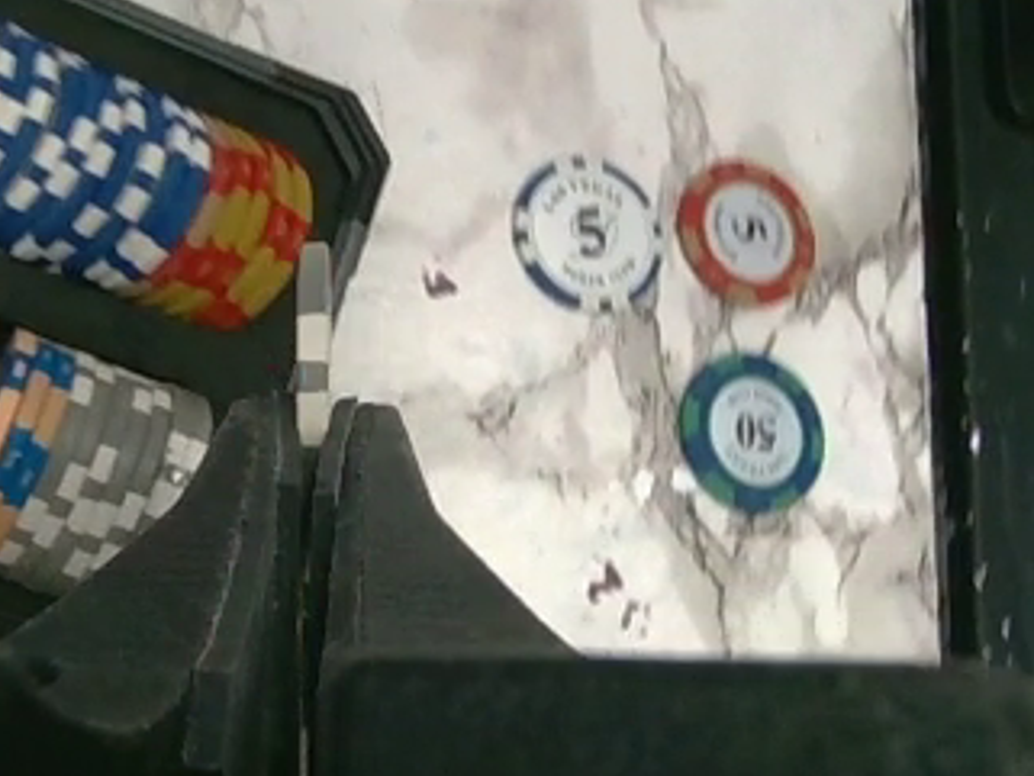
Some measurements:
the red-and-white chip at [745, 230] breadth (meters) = 0.040
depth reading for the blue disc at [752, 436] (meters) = 0.312
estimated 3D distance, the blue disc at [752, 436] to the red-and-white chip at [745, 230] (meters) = 0.055
